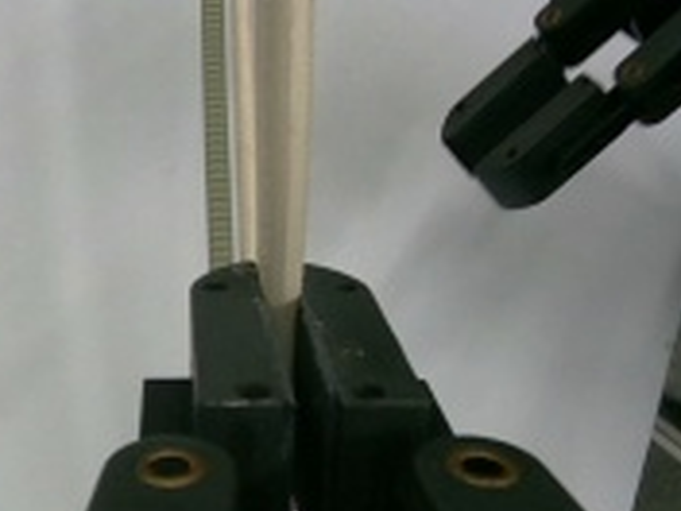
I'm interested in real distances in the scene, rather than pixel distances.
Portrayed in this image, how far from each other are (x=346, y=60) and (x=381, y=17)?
4.3 cm

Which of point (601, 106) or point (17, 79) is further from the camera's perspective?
point (17, 79)

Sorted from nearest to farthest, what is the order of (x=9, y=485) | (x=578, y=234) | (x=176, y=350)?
(x=9, y=485) < (x=176, y=350) < (x=578, y=234)

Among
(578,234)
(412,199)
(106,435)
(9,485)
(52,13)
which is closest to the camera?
(9,485)

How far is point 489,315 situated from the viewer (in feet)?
1.029

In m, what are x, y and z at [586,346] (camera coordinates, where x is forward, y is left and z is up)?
(0.331, -0.090, -0.034)

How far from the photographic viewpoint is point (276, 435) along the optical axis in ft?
0.256

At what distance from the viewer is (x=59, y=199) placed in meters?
0.247

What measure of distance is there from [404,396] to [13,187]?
0.634 feet

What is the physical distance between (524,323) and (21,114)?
192 millimetres

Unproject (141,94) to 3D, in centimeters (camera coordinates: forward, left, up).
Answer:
(28.9, 7.0, 5.6)

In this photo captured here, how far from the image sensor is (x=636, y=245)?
386 millimetres

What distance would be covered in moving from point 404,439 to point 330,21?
12.36 inches

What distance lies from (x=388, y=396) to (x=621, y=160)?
36.8 centimetres

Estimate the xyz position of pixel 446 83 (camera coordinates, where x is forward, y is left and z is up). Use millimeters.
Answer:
(388, -45, 76)

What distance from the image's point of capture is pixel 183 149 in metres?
0.284

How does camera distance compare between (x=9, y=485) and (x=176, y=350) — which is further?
(x=176, y=350)

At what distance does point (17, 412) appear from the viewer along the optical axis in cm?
20.4

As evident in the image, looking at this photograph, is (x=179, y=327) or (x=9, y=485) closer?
(x=9, y=485)

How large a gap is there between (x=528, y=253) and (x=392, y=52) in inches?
4.23

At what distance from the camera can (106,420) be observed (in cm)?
21.5

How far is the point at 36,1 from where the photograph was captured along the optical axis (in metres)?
0.289

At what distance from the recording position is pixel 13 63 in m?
0.267
